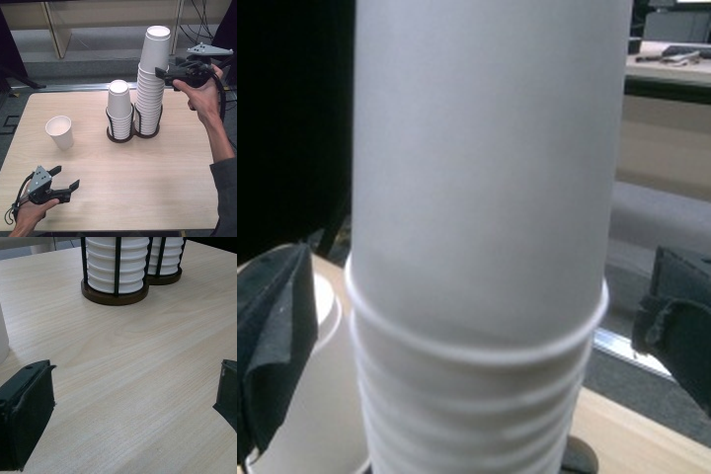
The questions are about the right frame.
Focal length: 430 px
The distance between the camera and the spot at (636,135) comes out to 1.48 m.
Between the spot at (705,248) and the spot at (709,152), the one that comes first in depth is the spot at (709,152).
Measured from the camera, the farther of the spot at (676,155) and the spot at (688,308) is the spot at (676,155).
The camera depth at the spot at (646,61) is 1.42 m.
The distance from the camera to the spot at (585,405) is 0.44 m.
